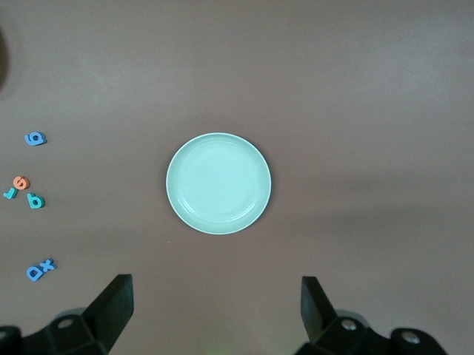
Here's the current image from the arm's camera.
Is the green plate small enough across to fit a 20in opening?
yep

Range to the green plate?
about 22.1in

